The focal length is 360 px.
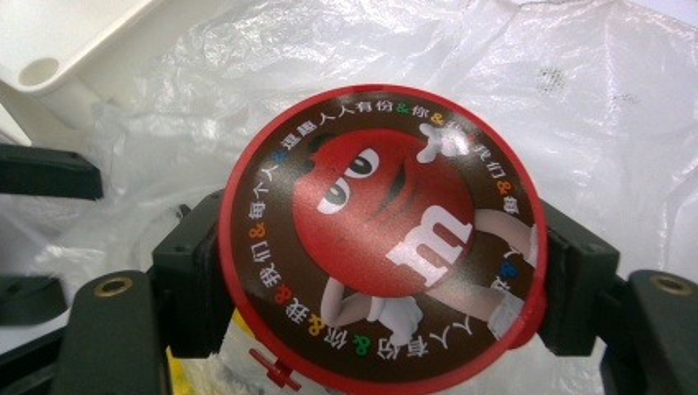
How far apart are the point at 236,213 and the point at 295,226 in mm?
12

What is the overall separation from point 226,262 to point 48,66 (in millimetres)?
137

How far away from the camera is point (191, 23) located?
0.178 m

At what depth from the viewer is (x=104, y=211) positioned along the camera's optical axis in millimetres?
167

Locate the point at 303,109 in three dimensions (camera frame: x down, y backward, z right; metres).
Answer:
(-0.021, -0.084, -0.010)

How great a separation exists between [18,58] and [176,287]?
321 mm

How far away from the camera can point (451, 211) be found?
78 millimetres

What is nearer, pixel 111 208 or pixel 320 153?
pixel 320 153

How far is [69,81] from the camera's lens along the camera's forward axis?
0.141 m

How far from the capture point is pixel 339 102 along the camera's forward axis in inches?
3.35

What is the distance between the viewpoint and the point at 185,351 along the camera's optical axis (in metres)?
0.071

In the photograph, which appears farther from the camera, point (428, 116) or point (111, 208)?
point (111, 208)

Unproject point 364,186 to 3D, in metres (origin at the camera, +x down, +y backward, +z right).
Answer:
(-0.002, -0.080, 0.004)

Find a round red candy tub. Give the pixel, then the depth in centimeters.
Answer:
(382, 239), 7.5 centimeters

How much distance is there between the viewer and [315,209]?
7.6cm

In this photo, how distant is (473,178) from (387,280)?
31 millimetres

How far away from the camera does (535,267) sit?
0.072m
